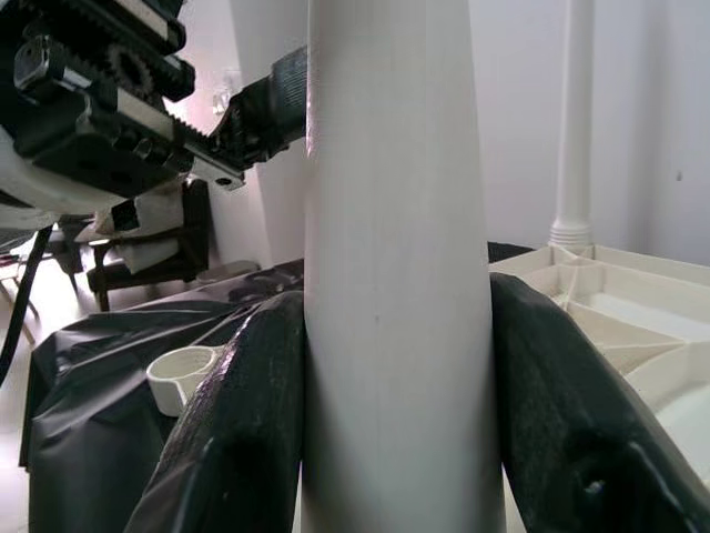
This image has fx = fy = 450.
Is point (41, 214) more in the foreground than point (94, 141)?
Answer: No
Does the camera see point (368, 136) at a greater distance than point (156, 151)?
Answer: No
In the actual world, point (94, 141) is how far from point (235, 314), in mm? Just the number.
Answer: 429
